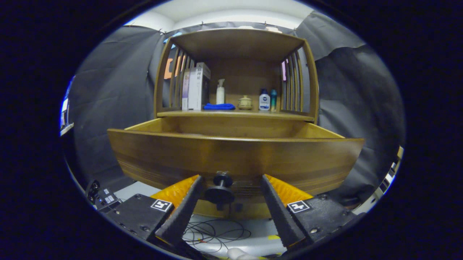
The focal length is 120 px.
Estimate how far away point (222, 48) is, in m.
0.429
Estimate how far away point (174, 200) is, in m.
0.075
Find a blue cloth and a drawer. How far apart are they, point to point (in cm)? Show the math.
Blue cloth: at (224, 107), depth ≈ 51.9 cm
Drawer: at (172, 148), depth ≈ 13.9 cm
Difference in the image plane ≈ 15.9 cm
Depth difference = 51.9 - 13.9 = 38.0 cm
Total distance = √(difference in the image plane² + depth difference²) = √(15.9² + 38.0²) = 41.2 cm
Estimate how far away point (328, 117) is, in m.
0.704
